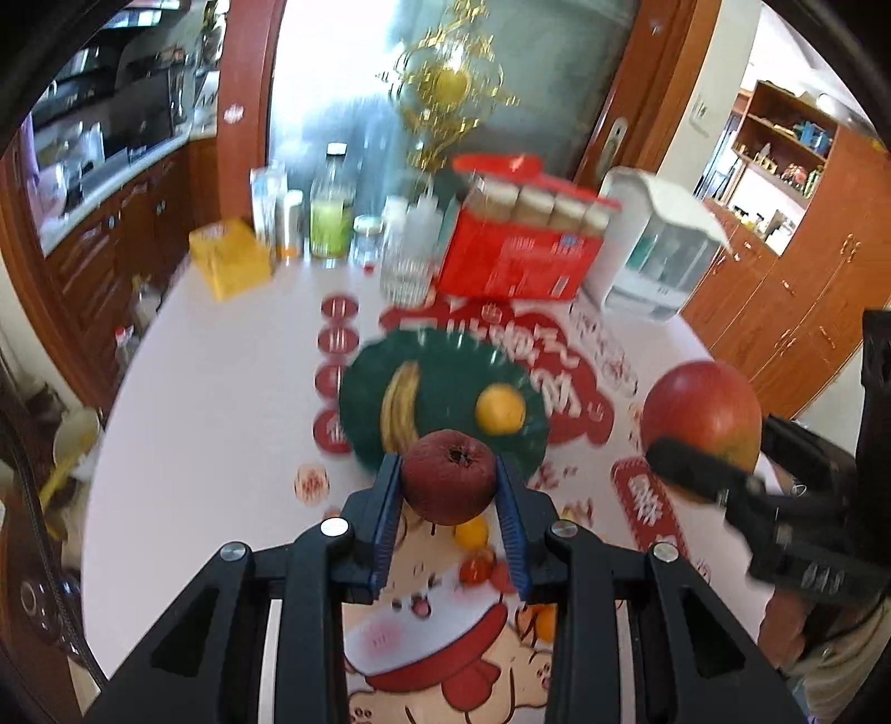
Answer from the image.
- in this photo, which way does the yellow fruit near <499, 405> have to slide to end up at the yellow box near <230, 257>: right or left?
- left
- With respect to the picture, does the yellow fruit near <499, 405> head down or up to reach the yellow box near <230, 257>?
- up
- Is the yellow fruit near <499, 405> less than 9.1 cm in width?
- yes
